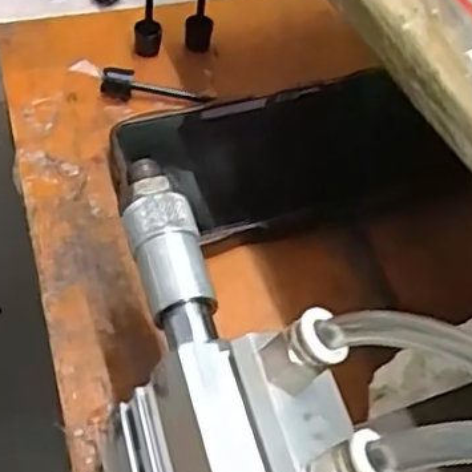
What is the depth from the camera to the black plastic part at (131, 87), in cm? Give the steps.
Edges: (100, 76), (207, 102)
Actual size across the view ≈ 5.6 cm
Apparent size = √((207 - 100)² + (102 - 76)²) = 110 px
Focal length ≈ 750 px
Distance from the camera = focal length · actual size / apparent size = 750 · 5.6 / 110 = 38.2 cm
